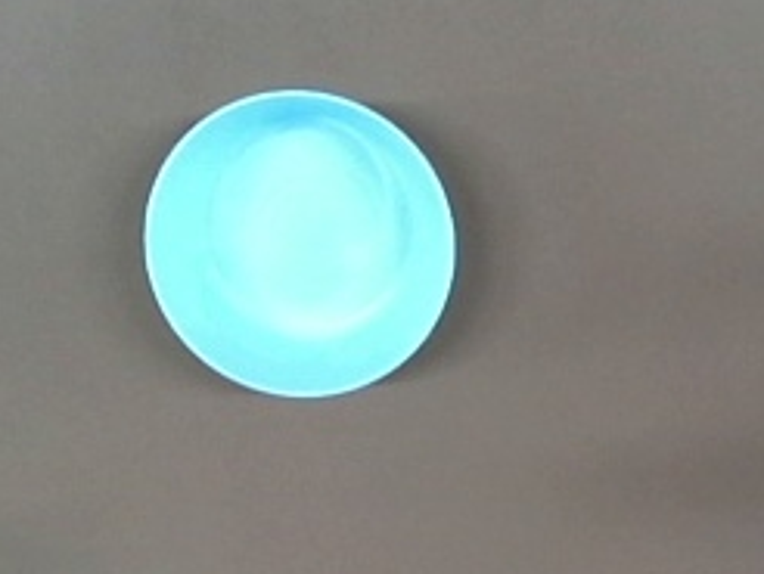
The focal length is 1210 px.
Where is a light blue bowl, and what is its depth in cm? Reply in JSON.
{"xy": [299, 231], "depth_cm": 50.5}
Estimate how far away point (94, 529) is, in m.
0.55
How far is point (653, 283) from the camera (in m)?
0.52
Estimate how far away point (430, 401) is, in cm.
53.5
